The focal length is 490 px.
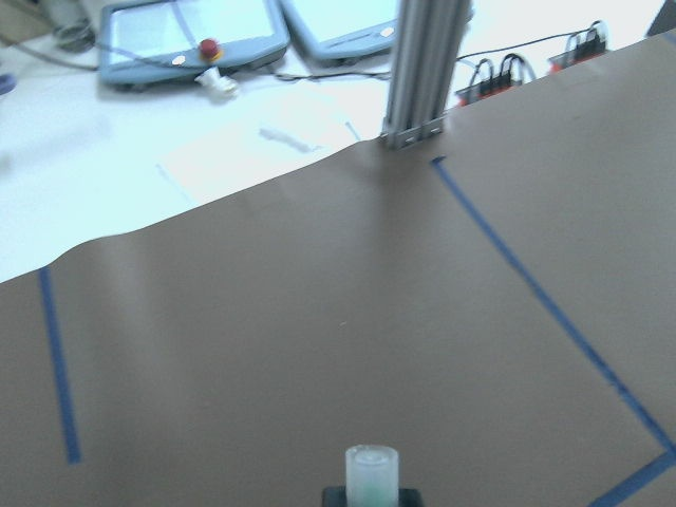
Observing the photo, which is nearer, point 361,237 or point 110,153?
point 361,237

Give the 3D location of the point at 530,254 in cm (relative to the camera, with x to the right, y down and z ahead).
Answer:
(16.6, -0.2, 42.4)

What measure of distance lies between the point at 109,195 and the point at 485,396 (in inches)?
18.52

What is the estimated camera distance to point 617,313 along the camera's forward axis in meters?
0.39

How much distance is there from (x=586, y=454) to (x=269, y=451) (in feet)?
0.73

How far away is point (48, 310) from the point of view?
0.41 metres

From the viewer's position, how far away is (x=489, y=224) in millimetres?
441

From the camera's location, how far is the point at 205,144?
24.76 inches

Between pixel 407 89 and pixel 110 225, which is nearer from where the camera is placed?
pixel 407 89

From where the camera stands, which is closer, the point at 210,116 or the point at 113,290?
the point at 113,290

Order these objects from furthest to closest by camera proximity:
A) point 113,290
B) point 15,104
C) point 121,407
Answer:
point 15,104
point 113,290
point 121,407

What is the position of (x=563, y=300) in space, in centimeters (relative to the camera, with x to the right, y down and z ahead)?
(18.4, 3.6, 40.2)

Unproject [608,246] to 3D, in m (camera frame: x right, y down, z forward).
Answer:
(0.234, -0.008, 0.426)

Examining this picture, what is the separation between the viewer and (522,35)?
715 millimetres

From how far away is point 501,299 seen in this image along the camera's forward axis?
40.4 centimetres

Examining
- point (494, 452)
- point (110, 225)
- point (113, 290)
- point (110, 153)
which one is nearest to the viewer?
point (494, 452)

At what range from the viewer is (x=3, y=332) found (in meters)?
0.40

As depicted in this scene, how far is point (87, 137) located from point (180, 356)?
1.302ft

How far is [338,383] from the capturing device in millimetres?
374

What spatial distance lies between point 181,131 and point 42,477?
438 mm

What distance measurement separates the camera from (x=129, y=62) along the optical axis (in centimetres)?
69.0

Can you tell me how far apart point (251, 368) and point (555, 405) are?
22.9cm

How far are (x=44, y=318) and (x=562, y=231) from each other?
45.0 cm
